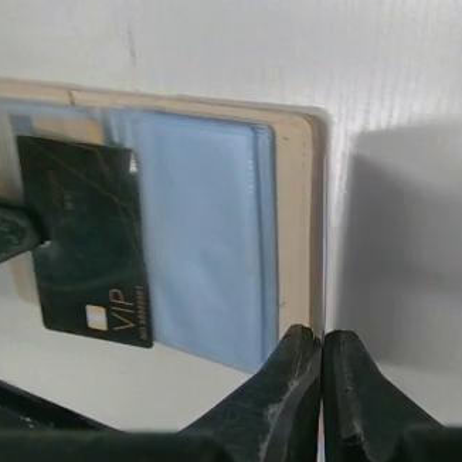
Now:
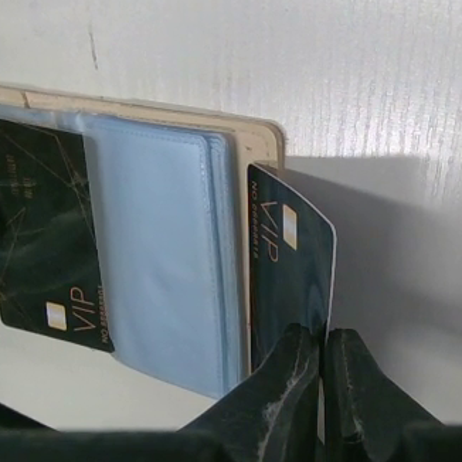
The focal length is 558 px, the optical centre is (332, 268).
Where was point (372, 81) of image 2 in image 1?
[396, 77]
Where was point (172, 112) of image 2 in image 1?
[210, 105]
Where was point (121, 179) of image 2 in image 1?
[162, 166]
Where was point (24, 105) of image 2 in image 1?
[69, 103]
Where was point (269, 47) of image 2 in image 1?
[303, 47]
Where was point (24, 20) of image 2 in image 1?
[70, 22]
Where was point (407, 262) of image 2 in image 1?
[425, 237]
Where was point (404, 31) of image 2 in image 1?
[425, 33]
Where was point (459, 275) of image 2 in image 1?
out of view
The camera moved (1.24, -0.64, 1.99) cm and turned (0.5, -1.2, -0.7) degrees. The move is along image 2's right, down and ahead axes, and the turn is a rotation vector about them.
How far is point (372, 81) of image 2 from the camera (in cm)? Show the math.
In image 1: (396, 77)
Lens distortion: small
Without the rotation = (396, 77) rotated by (-0.5, 1.2, 0.7) degrees = (410, 83)
Disparity in x = 410 − 372 = 38 px
Pixels from centre = 410 − 332 = 78 px
Depth = (focal length × move right − pixels from centre × move ahead) ÷ disparity = (558 × 1.24 − 78 × 1.99) ÷ 38 = (691.92 − 155.22) ÷ 38 = 536.7 ÷ 38 = 14.1 cm
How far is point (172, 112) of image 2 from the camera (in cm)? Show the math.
In image 1: (210, 105)
Lens distortion: small
Without the rotation = (210, 105) rotated by (-0.5, 1.2, 0.7) degrees = (224, 110)
Disparity in x = 224 − 172 = 52 px
Pixels from centre = 224 − 332 = -108 px
Depth = (focal length × move right − pixels from centre × move ahead) ÷ disparity = (558 × 1.24 − (-108) × 1.99) ÷ 52 = (691.92 − (-214.92)) ÷ 52 = 906.84 ÷ 52 = 17.4 cm
